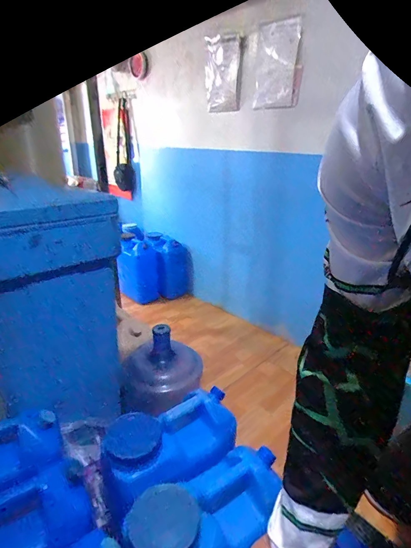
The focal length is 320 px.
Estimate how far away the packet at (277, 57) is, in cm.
136.3
